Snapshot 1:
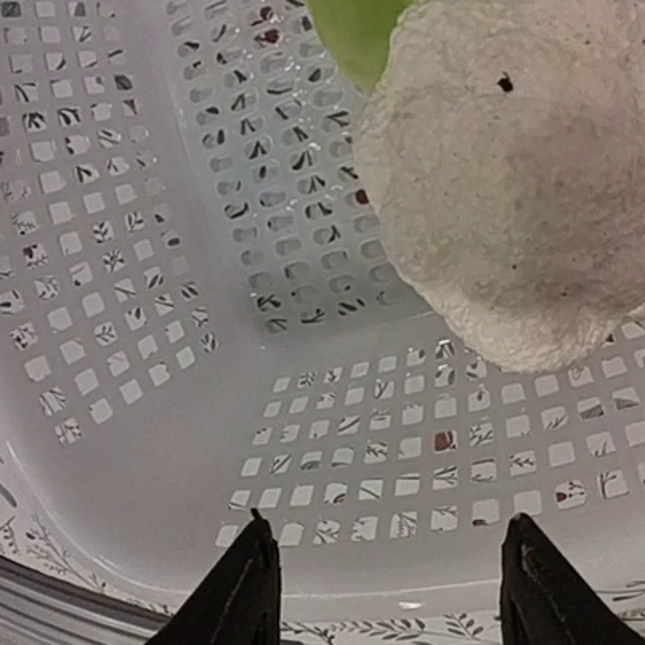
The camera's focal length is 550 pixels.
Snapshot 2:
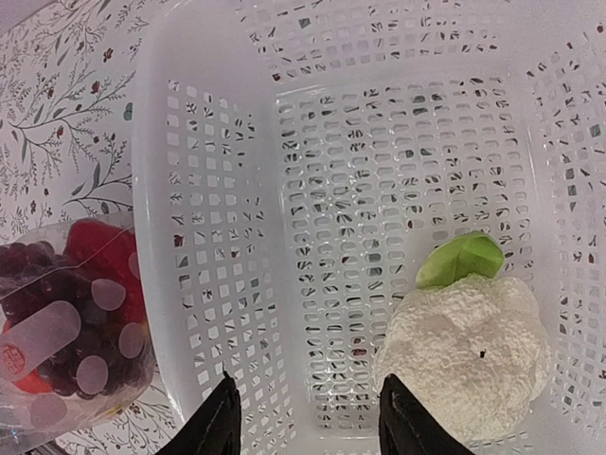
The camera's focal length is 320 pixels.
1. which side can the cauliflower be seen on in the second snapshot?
right
